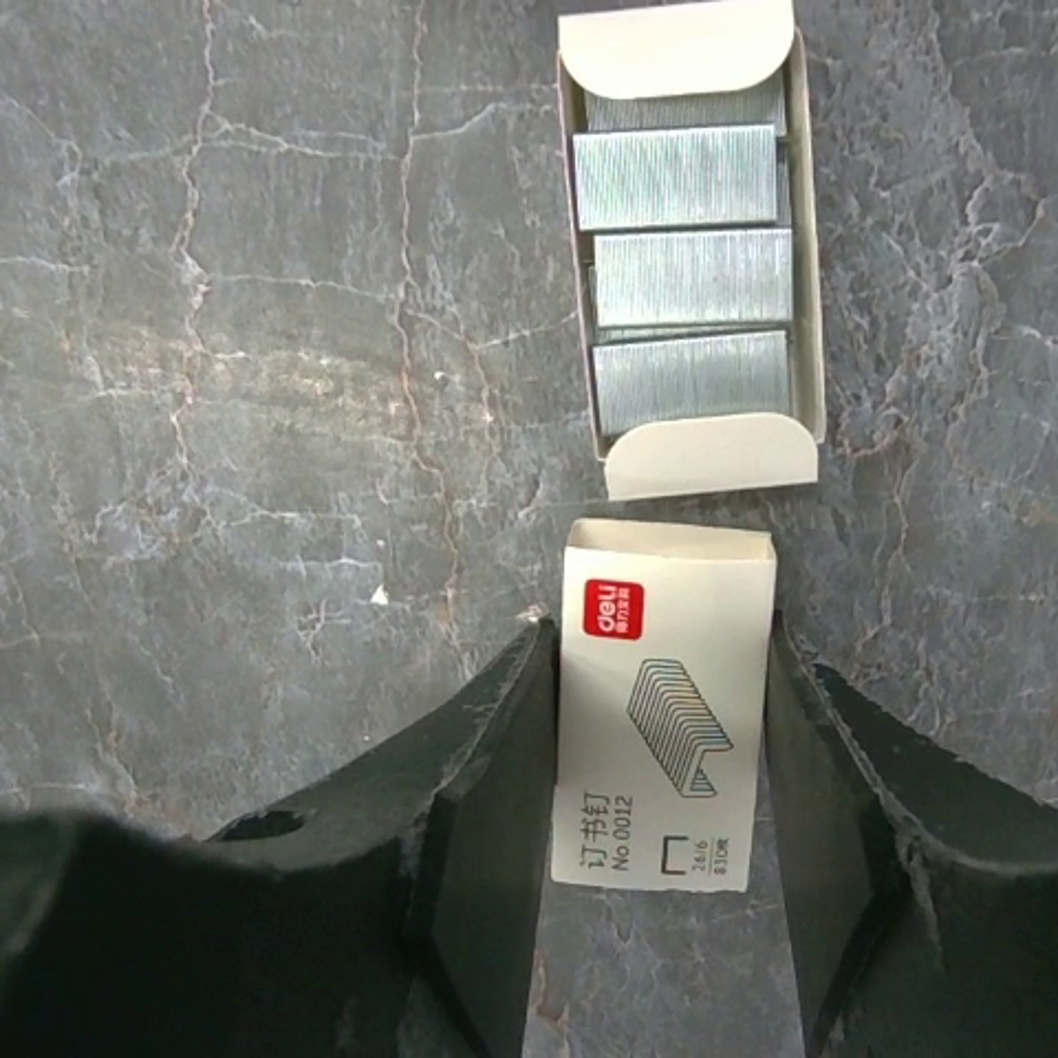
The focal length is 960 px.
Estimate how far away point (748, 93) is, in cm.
12.0
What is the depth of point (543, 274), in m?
0.14
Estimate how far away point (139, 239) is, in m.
0.14
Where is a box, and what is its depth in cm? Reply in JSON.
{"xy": [664, 649], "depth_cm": 13.5}
